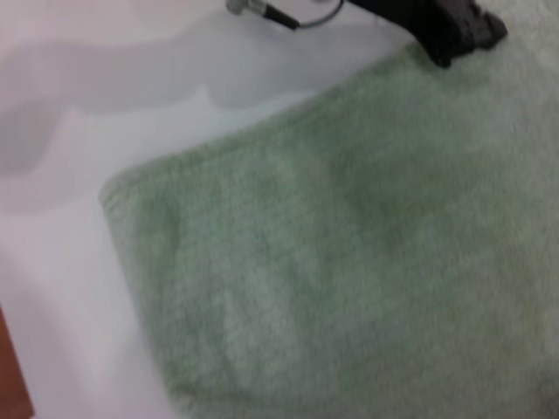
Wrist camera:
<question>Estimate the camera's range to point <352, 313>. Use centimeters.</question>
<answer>Around 31.8 cm</answer>
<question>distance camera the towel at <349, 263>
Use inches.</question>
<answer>Around 13.0 in</answer>
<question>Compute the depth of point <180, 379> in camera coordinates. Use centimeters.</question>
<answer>Around 31.4 cm</answer>
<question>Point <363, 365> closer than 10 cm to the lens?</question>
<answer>No</answer>
